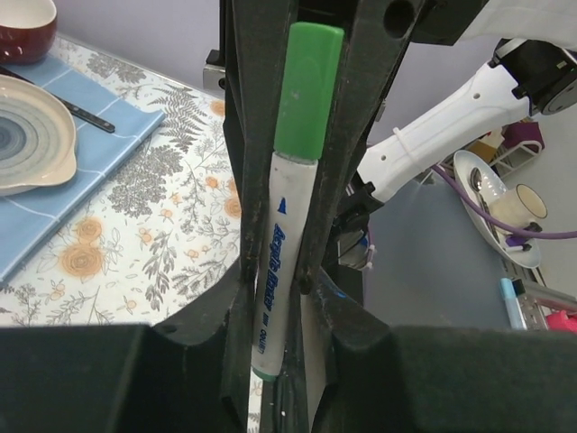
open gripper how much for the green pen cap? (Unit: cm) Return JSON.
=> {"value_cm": 1.3}
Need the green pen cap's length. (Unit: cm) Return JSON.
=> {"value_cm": 3.2}
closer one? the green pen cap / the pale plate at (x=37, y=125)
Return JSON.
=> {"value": "green pen cap"}
